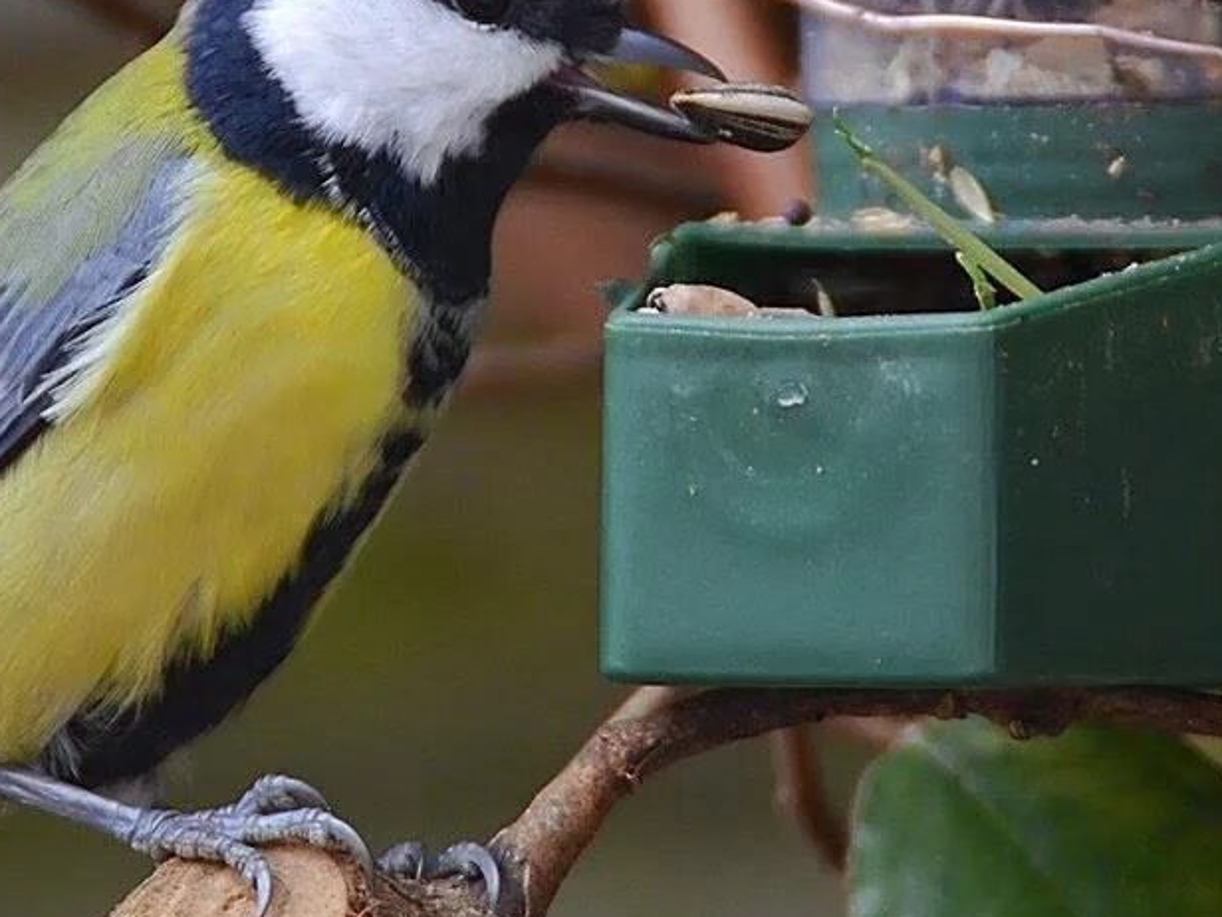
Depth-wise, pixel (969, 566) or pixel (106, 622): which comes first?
pixel (969, 566)
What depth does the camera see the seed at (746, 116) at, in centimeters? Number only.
33.6
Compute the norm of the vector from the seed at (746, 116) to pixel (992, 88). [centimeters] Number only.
1.9
